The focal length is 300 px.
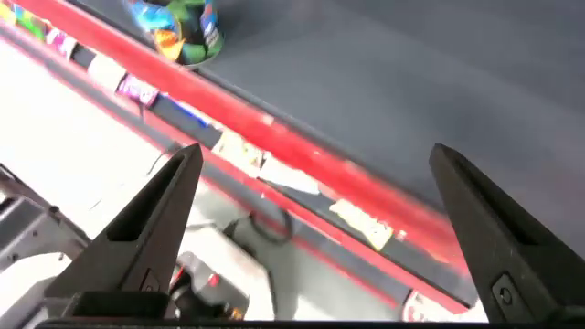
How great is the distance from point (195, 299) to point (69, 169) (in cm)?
85.2

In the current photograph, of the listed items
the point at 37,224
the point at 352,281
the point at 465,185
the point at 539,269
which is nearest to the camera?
the point at 539,269

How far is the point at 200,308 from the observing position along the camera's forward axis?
35.58 inches

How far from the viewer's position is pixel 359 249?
63.6cm

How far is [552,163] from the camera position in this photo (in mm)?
241

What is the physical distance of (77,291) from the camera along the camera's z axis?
0.207ft

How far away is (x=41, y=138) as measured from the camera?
1.340 metres

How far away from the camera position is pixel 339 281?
1052mm

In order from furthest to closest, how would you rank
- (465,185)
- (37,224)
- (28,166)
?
(28,166) > (37,224) > (465,185)

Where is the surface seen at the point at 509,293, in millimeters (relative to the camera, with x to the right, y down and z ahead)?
(57, 32, 76)

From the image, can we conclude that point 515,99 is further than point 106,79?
No

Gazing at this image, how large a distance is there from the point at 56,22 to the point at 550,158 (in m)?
0.540

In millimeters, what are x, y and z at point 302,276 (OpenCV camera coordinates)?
(49, 392, 1074)

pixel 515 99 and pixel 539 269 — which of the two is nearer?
pixel 539 269

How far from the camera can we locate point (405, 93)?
0.885 ft

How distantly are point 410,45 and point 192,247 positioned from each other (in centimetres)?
87.9

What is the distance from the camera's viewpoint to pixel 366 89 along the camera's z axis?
273 millimetres

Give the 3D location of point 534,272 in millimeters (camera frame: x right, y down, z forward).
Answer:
(56, 24, 68)

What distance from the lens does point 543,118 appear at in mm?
255

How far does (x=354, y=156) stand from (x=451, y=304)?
0.517 m

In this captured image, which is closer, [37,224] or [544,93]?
[544,93]

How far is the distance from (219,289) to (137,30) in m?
0.790
